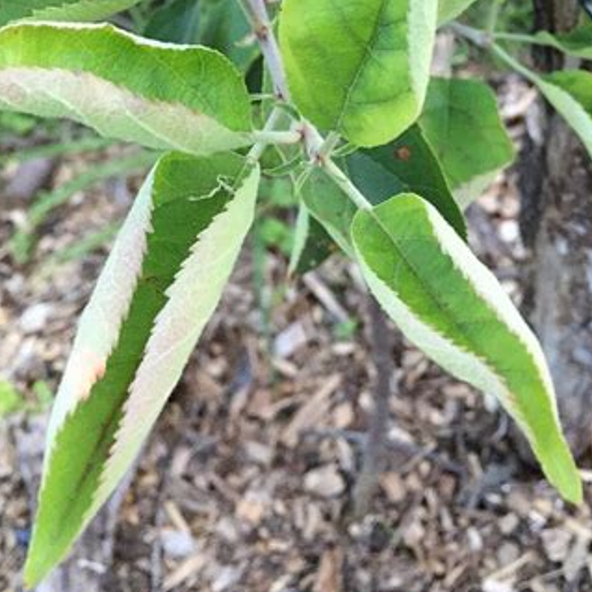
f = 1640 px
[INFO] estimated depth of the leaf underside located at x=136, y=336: 28.5 cm
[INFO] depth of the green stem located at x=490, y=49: 42.0 cm
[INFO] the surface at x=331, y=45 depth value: 27.7 cm
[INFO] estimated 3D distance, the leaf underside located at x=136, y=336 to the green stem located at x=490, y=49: 16.5 cm
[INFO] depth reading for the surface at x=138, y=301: 28.5 cm
